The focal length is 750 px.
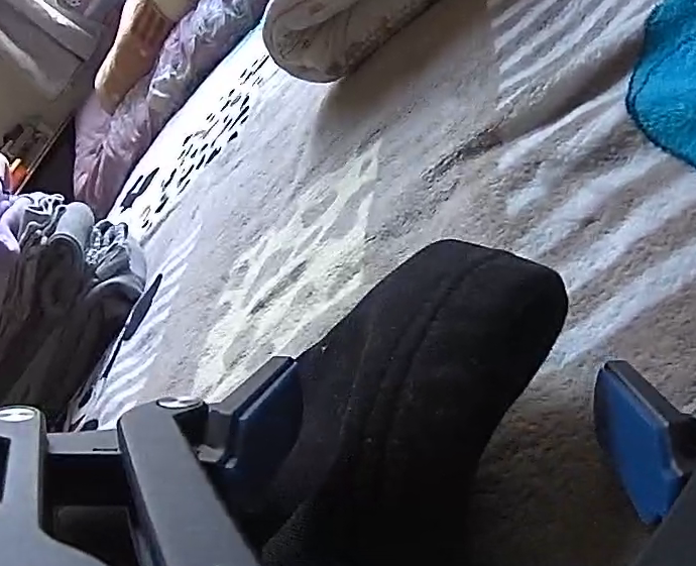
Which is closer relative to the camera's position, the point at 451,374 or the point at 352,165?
the point at 451,374

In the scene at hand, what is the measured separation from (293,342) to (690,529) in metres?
0.264

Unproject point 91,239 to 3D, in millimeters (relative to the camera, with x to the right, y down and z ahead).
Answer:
(-245, -37, 689)

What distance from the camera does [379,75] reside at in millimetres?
444

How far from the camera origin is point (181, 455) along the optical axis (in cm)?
8.8

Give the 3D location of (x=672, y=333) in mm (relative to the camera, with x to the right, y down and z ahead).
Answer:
(70, 12, 154)

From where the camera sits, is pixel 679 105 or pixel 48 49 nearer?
pixel 679 105

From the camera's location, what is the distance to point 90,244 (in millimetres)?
688

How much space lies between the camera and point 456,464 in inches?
5.45

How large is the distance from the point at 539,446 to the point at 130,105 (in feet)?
4.754

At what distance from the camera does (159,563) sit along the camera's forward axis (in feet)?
0.226

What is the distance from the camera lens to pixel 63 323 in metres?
0.648

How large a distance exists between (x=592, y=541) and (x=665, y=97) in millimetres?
123

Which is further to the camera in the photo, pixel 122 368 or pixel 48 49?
pixel 48 49

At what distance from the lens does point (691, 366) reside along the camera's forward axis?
0.473 feet

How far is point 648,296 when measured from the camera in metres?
0.166

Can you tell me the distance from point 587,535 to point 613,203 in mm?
96

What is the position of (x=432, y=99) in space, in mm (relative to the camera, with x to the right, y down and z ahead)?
(40, -89, 357)

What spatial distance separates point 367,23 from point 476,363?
1.174ft

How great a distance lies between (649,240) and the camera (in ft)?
0.576

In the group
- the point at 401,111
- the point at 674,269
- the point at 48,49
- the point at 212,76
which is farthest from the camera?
the point at 48,49

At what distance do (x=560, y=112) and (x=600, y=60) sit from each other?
23mm

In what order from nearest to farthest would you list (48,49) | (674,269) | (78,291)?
(674,269) → (78,291) → (48,49)
